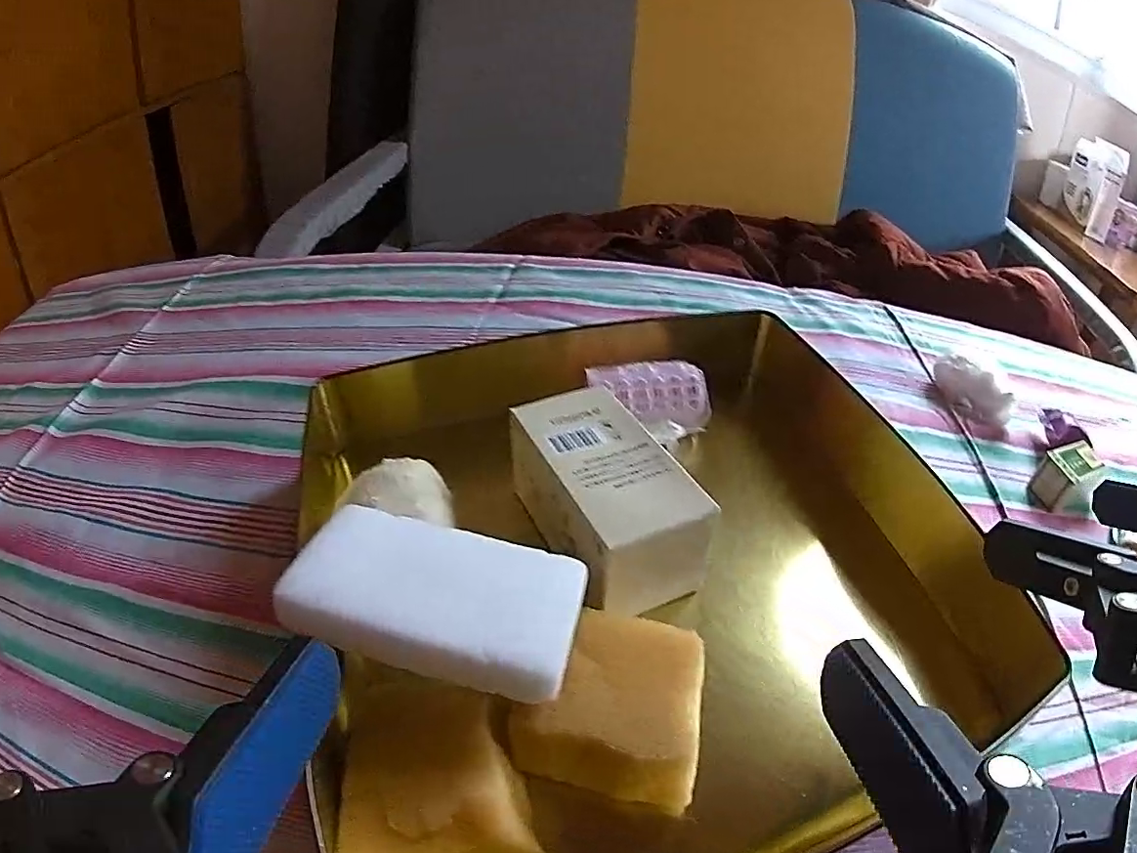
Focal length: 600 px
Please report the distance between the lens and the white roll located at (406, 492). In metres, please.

0.250 m

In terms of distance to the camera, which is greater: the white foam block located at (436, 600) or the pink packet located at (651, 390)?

the pink packet

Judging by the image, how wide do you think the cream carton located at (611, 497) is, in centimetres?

6.8 cm

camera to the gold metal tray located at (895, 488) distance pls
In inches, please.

10.9 in

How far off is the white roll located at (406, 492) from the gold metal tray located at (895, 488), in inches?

9.3 in

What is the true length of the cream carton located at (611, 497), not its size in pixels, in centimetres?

11.1 cm

